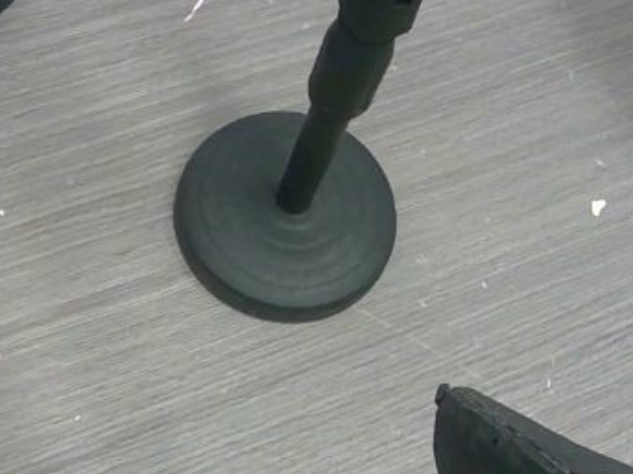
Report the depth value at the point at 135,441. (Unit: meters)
approximately 0.342 m
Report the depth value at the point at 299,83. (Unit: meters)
approximately 0.436 m
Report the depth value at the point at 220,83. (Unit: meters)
approximately 0.425 m
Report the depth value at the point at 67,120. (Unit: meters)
approximately 0.397 m
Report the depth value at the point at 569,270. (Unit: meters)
approximately 0.426 m
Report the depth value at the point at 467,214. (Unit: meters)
approximately 0.426 m
